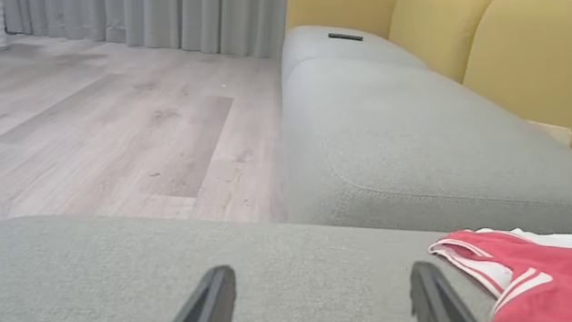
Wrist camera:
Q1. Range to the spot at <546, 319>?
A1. 0.244 meters

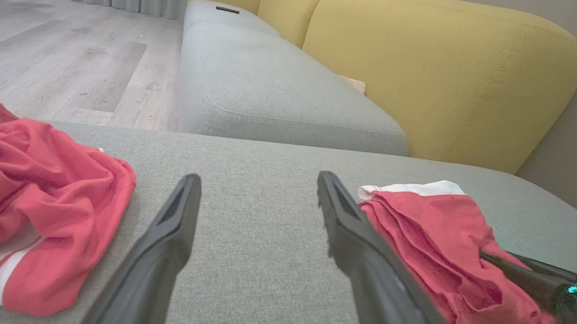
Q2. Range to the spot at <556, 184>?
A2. 0.822 meters

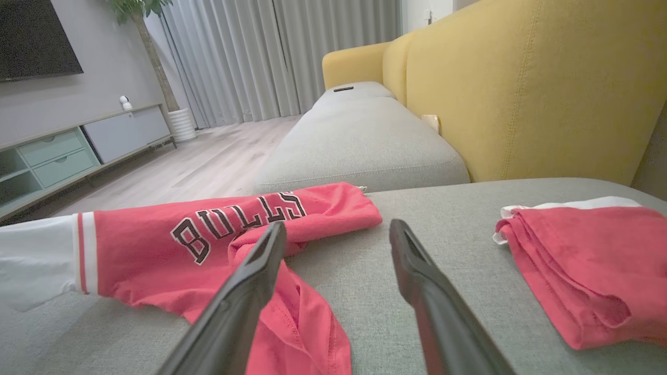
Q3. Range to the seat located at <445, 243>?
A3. 0.280 meters

